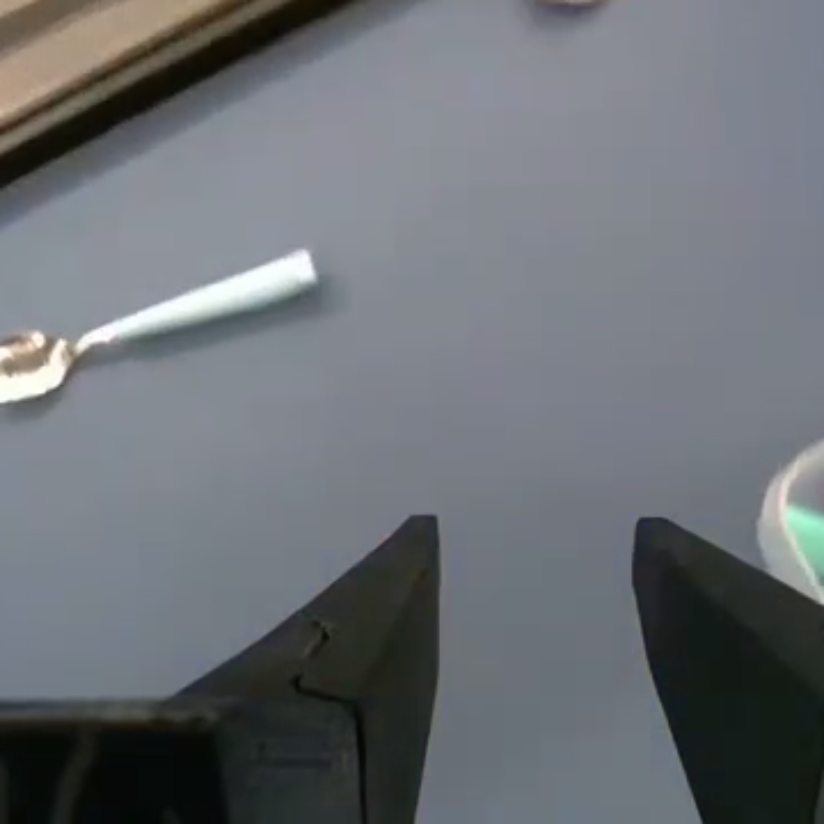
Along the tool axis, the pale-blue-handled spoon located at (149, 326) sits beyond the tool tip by 20.8 cm.
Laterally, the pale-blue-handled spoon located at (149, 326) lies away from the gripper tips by 14.7 cm left.
